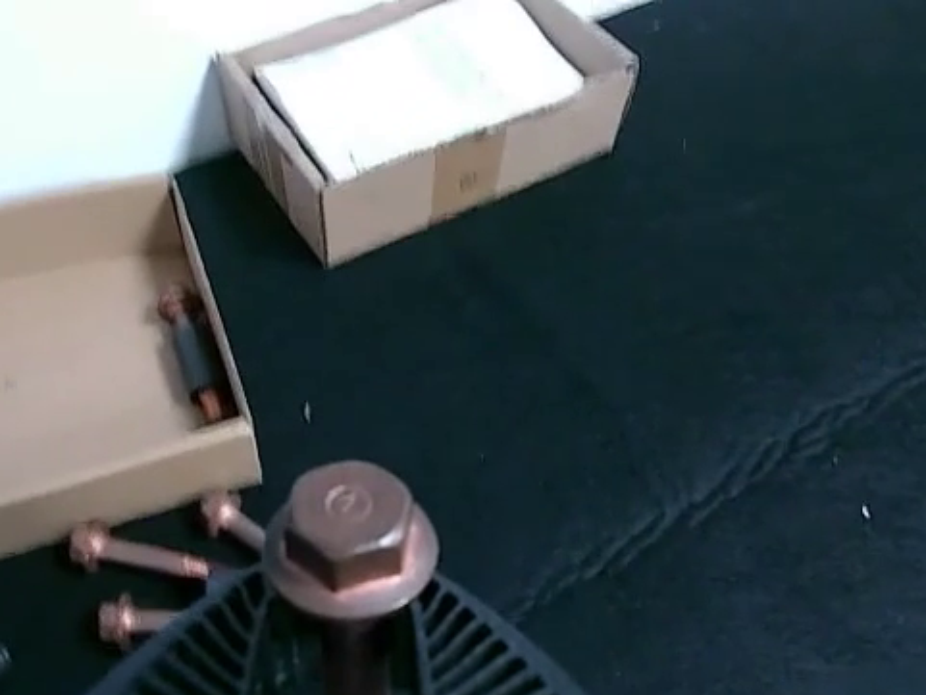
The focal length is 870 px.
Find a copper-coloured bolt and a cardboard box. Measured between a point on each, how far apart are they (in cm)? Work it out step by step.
Copper-coloured bolt: at (93, 547), depth ≈ 32.8 cm
Cardboard box: at (2, 405), depth ≈ 36.2 cm
Offset across the image ≈ 7.5 cm
Depth offset = 36.2 - 32.8 = 3.4 cm
Straight-line distance = √(offset across the image² + depth offset²) = √(7.5² + 3.4²) = 8.2 cm
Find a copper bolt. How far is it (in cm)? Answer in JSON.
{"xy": [122, 620], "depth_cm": 31.2}
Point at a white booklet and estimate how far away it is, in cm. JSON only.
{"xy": [457, 68], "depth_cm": 44.6}
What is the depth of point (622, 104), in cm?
45.5
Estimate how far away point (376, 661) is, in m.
0.12
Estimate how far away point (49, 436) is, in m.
0.36
